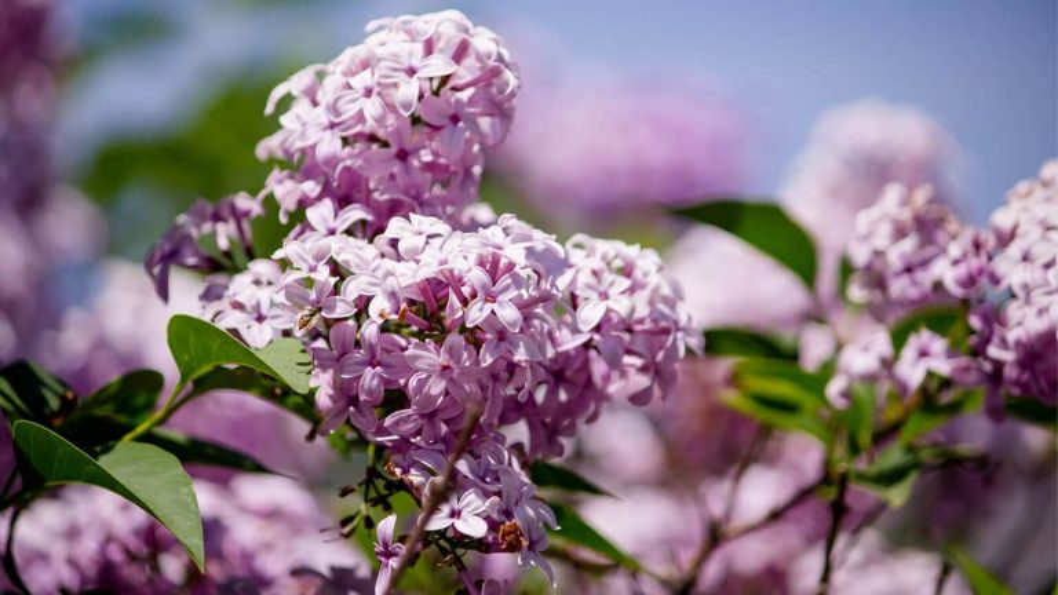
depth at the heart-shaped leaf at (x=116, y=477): 439 mm
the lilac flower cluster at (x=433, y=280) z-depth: 450 mm
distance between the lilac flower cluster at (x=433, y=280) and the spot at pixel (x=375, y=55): 69 mm
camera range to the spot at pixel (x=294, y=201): 490 mm
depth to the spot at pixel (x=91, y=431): 489 mm
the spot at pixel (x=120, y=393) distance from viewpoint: 503 mm
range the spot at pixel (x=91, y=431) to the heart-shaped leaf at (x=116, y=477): 54 mm
